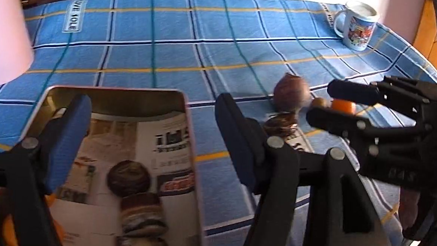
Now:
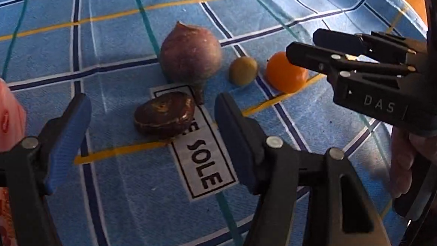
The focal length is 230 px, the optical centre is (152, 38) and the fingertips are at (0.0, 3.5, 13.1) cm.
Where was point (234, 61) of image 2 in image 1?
[313, 100]
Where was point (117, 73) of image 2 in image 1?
[244, 103]
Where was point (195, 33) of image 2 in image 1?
[299, 79]
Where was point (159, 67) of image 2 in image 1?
[268, 102]
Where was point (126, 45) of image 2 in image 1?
[244, 87]
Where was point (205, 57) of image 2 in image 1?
[303, 93]
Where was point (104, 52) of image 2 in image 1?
[231, 90]
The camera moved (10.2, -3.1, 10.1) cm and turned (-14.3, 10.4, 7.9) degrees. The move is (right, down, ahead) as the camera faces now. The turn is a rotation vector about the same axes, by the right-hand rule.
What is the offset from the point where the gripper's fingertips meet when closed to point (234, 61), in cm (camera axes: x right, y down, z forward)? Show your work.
Same point in image 1: (313, 100)
Lens distortion: too large to triangulate
Depth by eye ≈ 18.3 cm
Right of the camera ≈ 6.9 cm
Down from the camera ≈ 2.0 cm
From the fingertips = (right, down, depth) − fingertips = (6.9, 2.0, 18.3) − (0.0, 3.5, 13.1) = (6.9, -1.5, 5.2) cm
Between the fingers? no
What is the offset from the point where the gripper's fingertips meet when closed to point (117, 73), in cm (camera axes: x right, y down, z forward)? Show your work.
Same point in image 1: (244, 103)
Lens distortion: too large to triangulate
Depth by eye ≈ 19.5 cm
Right of the camera = (x − centre x) × depth ÷ focal length = (117 − 152) × 19.5 ÷ 230 = -3.0 cm
Down from the camera = (y − centre y) × depth ÷ focal length = (73 − 38) × 19.5 ÷ 230 = 3.0 cm
From the fingertips = (right, down, depth) − fingertips = (-3.0, 3.0, 19.5) − (0.0, 3.5, 13.1) = (-3.0, -0.5, 6.4) cm
Between the fingers? no
